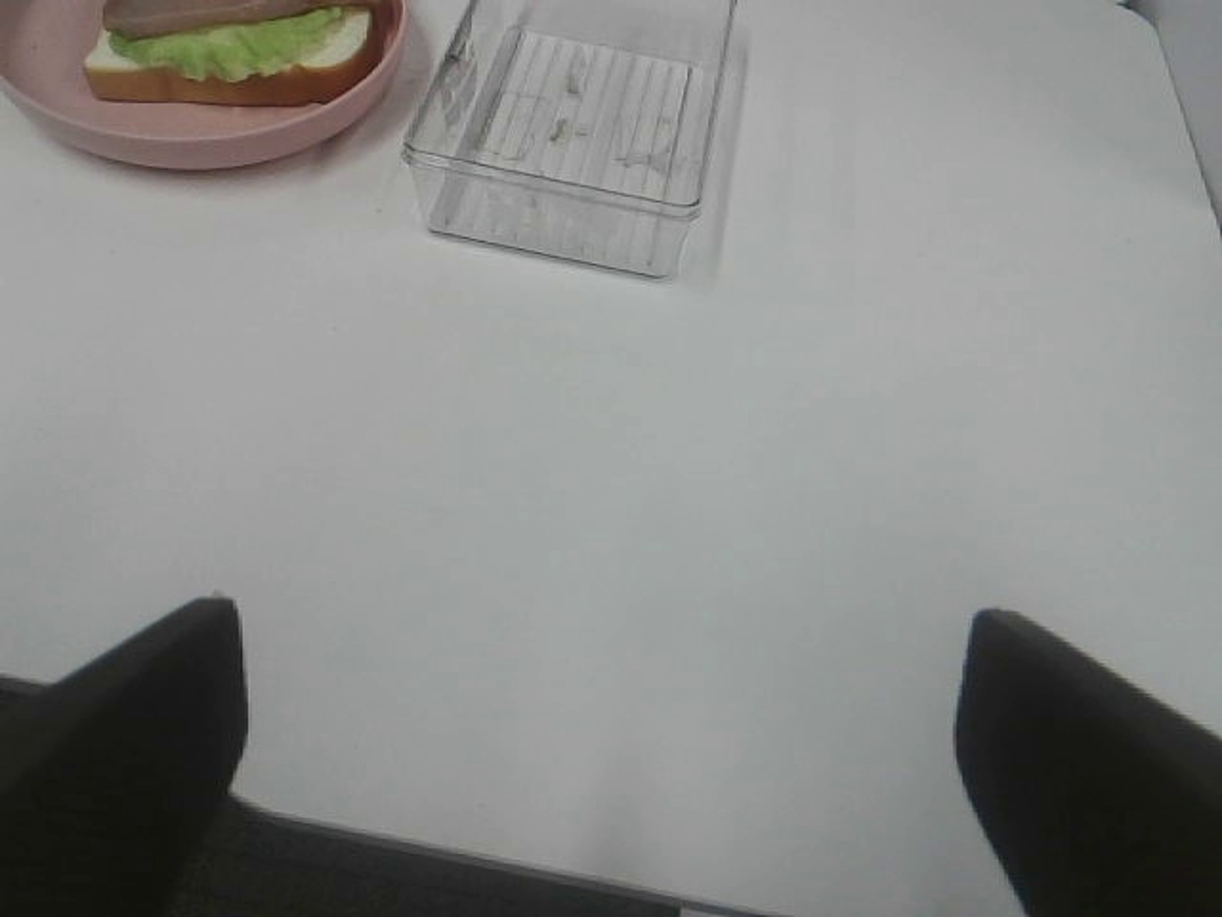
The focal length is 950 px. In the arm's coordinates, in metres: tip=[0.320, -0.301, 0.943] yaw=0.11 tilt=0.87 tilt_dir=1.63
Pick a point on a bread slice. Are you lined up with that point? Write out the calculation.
Bread slice: at (325, 75)
Going straight down, the gripper lands at: (555, 842)
Gap right in the image ~ -0.120 m
Gap up in the image ~ 0.346 m
Image right, in the arm's axes = (cos(yaw), sin(yaw)) = (cos(0.11), sin(0.11)) = (0.994, 0.110)
Image up, in the arm's axes = (-sin(yaw), cos(yaw)) = (-0.110, 0.994)
Move = gap right * image right + gap up * image up = -0.120 * (0.994, 0.110) + 0.346 * (-0.110, 0.994) = (-0.157, 0.331) m
Goal = tip + move = (0.320, -0.301) + (-0.157, 0.331) = (0.163, 0.030) m
Distance to move = sqrt((-0.157)**2 + 0.331**2) = 0.366 m
Lined up (within 0.02 m)? 0.366 >= 0.02, so no
